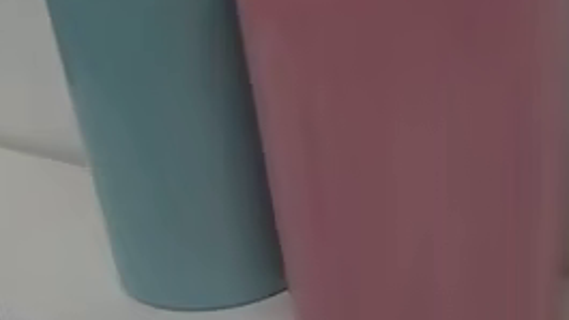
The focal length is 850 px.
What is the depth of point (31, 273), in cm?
65.9
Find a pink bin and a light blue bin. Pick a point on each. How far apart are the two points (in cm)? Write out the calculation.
Pink bin: pixel (411, 112), depth ≈ 37.3 cm
Light blue bin: pixel (153, 61), depth ≈ 48.2 cm
Gap across the image ≈ 12.4 cm
Depth gap = 48.2 − 37.3 = 10.9 cm
Straight-line distance = √(gap across the image² + depth gap²) = √(12.4² + 10.9²) = 16.5 cm
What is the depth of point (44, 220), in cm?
75.5
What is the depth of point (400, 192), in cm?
39.1
